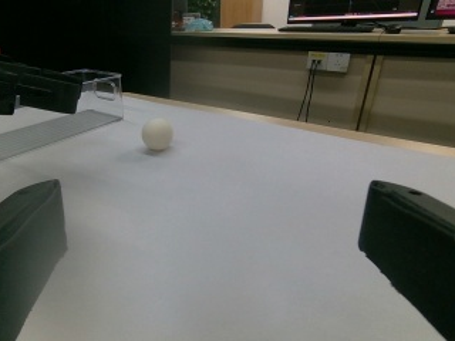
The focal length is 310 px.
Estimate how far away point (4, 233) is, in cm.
6.3
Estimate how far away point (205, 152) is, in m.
0.39
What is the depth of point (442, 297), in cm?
6.1
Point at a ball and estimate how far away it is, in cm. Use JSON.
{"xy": [157, 132], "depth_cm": 37.8}
